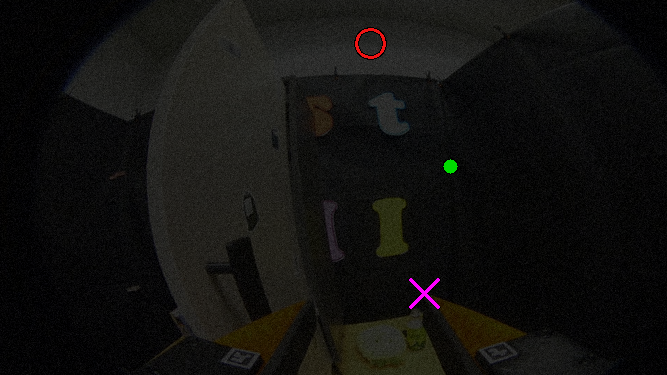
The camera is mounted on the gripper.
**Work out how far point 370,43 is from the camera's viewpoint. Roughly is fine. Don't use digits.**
forty-six inches

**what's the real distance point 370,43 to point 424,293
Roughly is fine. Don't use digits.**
sixty-seven inches

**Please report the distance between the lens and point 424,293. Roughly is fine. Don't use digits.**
thirty-eight inches

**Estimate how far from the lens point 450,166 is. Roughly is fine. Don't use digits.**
forty-two inches

